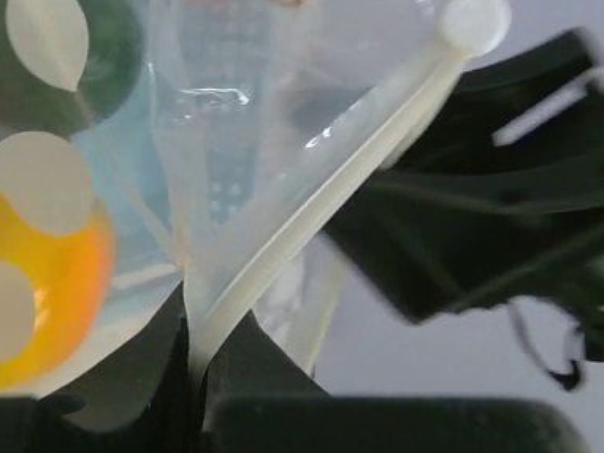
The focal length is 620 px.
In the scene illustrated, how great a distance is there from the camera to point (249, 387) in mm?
81

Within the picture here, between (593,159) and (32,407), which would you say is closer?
(32,407)

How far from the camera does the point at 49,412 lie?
0.04 metres

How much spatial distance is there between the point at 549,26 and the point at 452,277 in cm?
60.0

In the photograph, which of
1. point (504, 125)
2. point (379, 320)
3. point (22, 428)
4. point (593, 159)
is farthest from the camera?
point (379, 320)

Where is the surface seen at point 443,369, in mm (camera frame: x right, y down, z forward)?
(195, 200, 898)

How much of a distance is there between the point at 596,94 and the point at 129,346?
21.3cm

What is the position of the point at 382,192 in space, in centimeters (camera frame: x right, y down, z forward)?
(2.8, -1.2, 22.0)

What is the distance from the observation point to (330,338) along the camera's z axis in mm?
960

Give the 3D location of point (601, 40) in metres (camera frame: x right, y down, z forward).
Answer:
(0.332, -0.208, 0.720)

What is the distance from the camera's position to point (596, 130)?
22.9 cm

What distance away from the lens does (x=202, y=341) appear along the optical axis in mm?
99

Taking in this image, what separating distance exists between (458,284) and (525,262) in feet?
0.08

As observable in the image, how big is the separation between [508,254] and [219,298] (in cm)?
13.7

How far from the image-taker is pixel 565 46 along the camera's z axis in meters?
0.25

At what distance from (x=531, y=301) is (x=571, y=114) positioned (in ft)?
2.04

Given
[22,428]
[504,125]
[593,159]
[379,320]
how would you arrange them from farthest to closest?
[379,320]
[504,125]
[593,159]
[22,428]

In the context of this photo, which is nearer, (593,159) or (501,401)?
(501,401)

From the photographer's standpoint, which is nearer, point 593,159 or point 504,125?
point 593,159

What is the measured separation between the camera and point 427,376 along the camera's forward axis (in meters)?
0.91

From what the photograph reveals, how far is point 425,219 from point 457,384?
72.3 centimetres

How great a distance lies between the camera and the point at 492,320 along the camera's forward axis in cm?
85.0

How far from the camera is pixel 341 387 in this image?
0.98 metres
